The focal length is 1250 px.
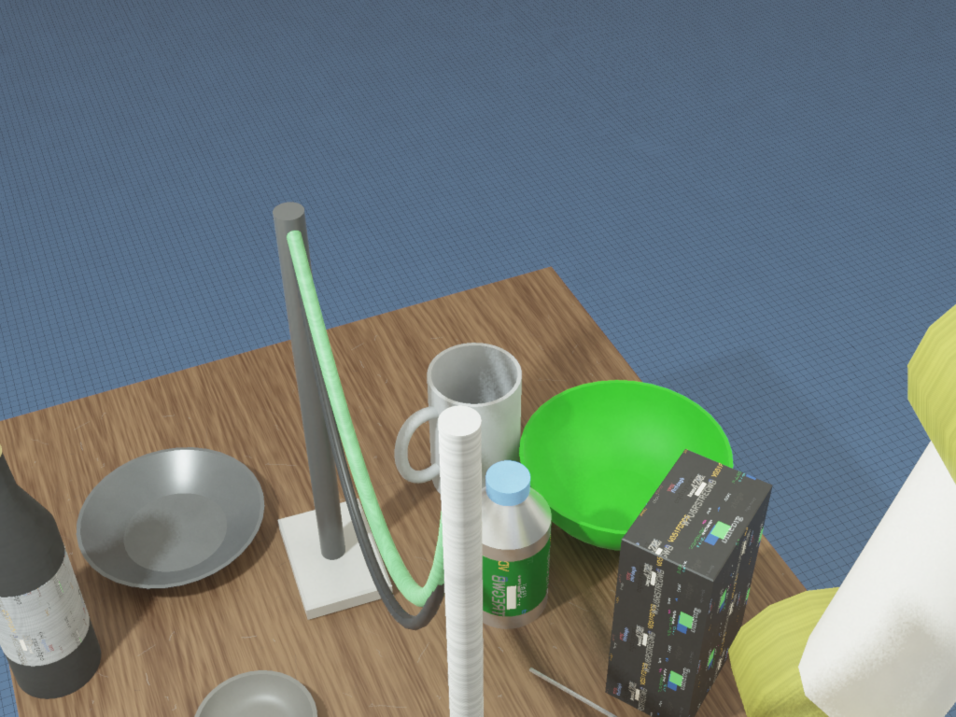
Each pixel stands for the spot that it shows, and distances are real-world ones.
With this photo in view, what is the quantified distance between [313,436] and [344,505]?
0.14 m

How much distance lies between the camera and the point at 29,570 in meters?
0.79

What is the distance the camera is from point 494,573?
0.88 meters

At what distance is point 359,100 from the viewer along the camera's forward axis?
270.5cm

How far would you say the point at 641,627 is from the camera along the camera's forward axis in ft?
2.64

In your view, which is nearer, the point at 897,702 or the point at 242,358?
the point at 897,702

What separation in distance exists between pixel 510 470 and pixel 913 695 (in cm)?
32.3

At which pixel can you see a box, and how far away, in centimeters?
(684, 585), 75.7 centimeters

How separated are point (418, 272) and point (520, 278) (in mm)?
1048

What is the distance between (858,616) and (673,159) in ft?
6.55

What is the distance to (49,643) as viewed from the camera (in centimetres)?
83.7

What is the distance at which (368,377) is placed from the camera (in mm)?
1117

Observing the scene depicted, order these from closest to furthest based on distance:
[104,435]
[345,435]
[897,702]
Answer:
1. [897,702]
2. [345,435]
3. [104,435]

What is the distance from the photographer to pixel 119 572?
935 millimetres

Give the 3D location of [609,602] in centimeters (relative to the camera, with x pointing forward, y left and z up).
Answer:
(93.2, -9.8, -18.1)

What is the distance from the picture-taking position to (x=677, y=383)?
2034 millimetres

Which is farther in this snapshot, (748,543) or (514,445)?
(514,445)

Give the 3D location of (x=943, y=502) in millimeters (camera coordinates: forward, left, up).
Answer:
(554, -206, -64)

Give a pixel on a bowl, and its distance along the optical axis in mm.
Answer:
[611,453], 1036 mm
